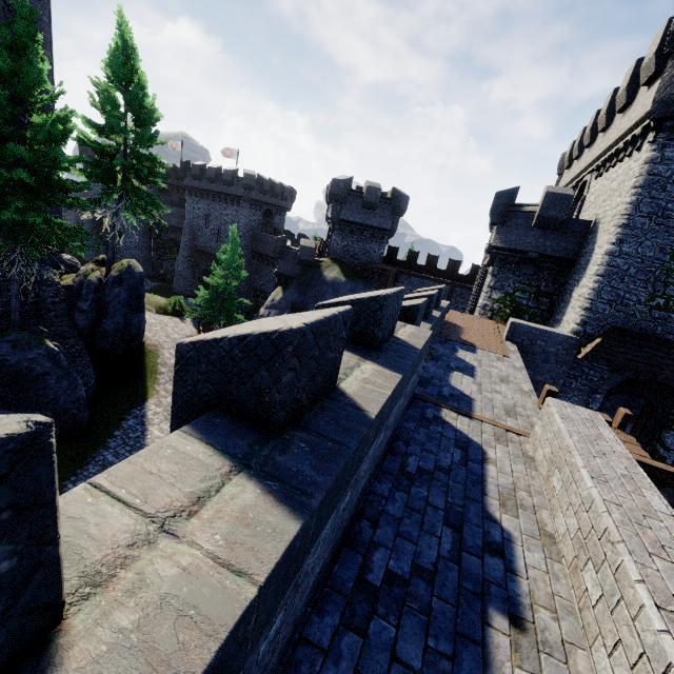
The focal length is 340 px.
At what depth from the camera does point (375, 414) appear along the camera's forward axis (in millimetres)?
3613

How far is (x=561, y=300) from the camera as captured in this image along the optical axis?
1873 centimetres

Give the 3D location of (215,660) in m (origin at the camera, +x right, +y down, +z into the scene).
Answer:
(-0.51, 1.37, 1.42)

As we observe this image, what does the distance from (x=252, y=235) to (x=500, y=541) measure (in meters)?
45.8

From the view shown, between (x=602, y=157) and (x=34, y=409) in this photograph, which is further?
(x=602, y=157)

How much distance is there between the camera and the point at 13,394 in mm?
15492

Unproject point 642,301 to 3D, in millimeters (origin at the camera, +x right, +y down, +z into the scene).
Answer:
(12887, -1486, 14195)

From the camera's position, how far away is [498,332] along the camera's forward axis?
17922mm

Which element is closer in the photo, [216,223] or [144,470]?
[144,470]

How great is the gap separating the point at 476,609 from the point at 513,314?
1993 centimetres

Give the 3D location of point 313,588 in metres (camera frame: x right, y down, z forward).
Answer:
(-0.22, 2.36, 3.17)

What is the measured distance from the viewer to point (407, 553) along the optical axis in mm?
4047

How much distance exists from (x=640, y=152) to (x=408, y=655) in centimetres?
1954

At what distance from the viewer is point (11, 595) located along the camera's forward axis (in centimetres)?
119

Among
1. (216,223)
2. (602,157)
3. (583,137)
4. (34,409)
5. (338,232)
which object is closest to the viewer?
(34,409)

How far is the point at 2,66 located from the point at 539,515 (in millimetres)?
22138

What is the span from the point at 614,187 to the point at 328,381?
19593mm

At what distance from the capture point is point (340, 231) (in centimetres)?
3025

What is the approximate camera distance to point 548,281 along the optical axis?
64.1 ft

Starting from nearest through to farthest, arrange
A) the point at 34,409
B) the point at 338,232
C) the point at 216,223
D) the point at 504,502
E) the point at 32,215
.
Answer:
the point at 504,502, the point at 32,215, the point at 34,409, the point at 338,232, the point at 216,223

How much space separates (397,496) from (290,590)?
2.92 metres

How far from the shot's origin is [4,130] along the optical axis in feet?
45.0

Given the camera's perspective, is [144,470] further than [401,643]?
No
